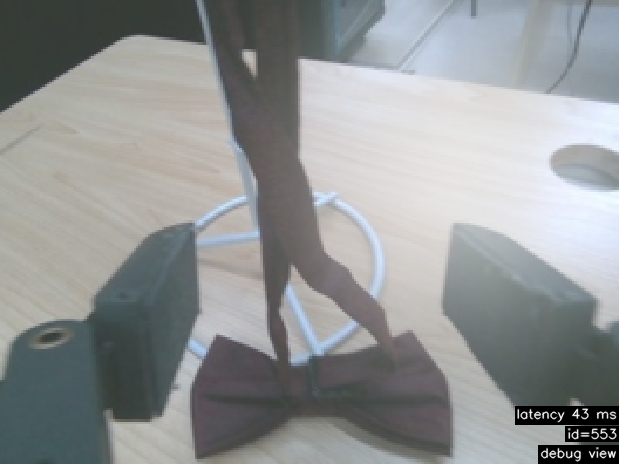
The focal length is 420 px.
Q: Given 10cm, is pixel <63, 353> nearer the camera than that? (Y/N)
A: Y
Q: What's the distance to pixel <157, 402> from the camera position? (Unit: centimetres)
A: 7
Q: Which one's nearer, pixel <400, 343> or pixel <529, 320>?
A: pixel <529, 320>
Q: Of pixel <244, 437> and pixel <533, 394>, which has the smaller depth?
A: pixel <533, 394>
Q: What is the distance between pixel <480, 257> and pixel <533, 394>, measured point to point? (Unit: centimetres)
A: 3
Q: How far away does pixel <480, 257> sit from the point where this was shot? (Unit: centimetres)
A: 9
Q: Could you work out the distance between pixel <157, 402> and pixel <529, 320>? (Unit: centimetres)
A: 7
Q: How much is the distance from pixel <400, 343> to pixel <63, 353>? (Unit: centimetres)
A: 17
